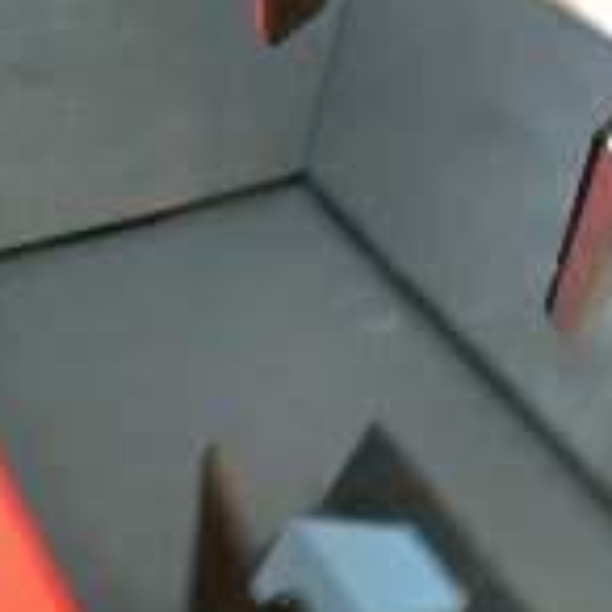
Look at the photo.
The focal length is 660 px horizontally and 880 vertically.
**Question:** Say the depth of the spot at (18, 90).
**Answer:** 16 in

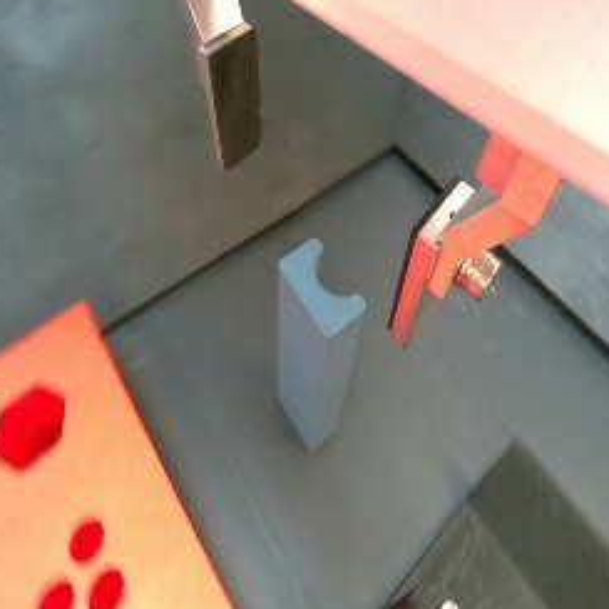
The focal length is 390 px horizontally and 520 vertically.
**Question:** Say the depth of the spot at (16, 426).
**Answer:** 8 in

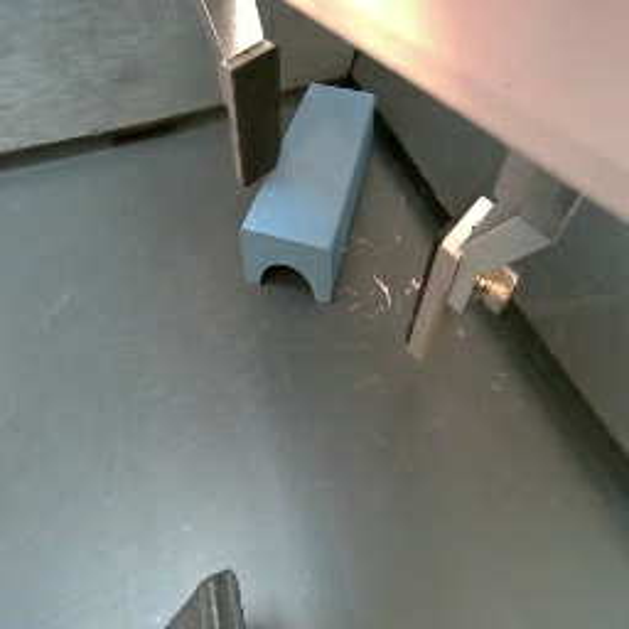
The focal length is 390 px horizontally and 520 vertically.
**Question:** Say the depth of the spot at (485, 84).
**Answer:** 3 in

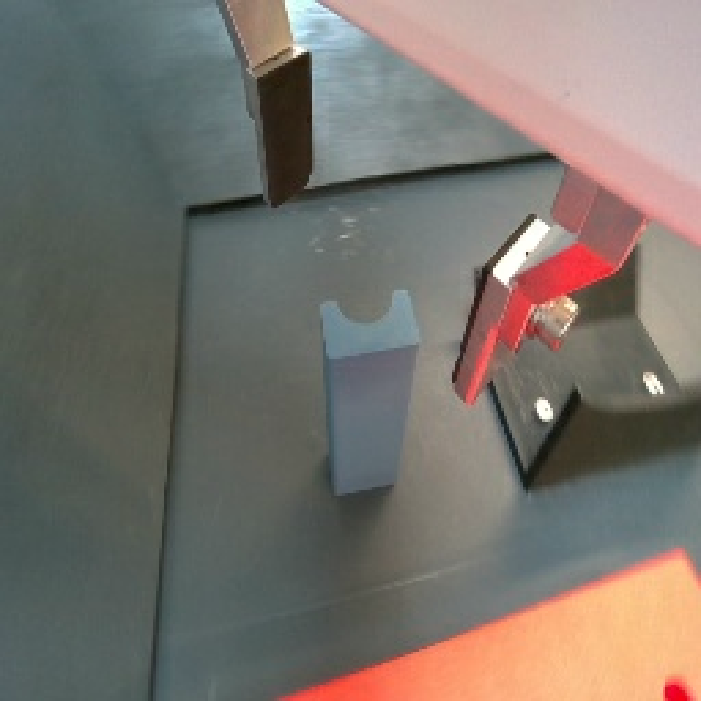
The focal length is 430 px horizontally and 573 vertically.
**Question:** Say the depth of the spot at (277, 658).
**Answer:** 8 in

